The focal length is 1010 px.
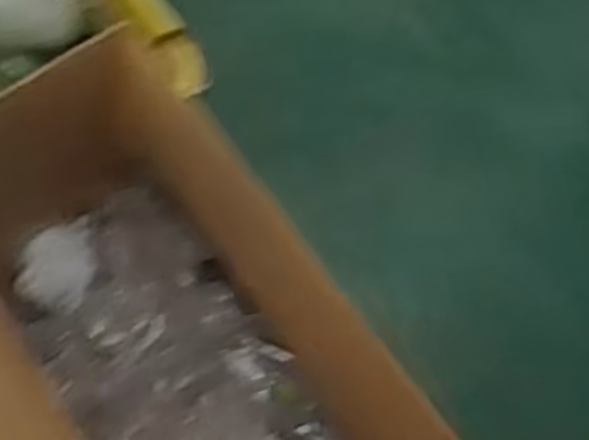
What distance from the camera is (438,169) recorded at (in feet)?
4.990

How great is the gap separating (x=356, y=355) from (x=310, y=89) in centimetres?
69.9

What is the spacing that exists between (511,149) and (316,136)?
29.4 centimetres

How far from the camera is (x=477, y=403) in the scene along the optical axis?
140.5 cm

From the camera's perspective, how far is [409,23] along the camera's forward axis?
1563 mm

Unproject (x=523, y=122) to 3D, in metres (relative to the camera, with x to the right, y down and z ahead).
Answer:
(0.345, -0.147, 1.534)

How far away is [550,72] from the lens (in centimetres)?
155.0

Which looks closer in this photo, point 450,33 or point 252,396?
point 252,396

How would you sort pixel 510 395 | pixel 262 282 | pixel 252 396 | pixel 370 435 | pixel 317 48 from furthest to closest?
pixel 317 48
pixel 510 395
pixel 252 396
pixel 262 282
pixel 370 435

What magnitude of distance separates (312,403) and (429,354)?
0.404m

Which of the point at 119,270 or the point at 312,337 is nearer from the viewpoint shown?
the point at 312,337

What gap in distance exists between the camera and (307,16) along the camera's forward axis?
5.085 feet

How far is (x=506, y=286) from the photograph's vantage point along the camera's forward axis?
146.4cm

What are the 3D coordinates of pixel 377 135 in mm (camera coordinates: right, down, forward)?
(124, -127, 1528)

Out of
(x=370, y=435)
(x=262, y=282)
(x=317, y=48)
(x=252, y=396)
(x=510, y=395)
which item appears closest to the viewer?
(x=370, y=435)

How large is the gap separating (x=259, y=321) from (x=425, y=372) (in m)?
0.408

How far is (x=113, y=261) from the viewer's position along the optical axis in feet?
3.913

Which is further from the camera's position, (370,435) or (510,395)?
(510,395)

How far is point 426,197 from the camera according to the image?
4.960 feet

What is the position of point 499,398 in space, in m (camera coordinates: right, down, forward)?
(0.286, 0.249, 1.400)

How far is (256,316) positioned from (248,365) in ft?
0.196

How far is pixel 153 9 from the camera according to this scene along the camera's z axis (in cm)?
126.0

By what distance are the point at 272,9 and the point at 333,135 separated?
8.27 inches
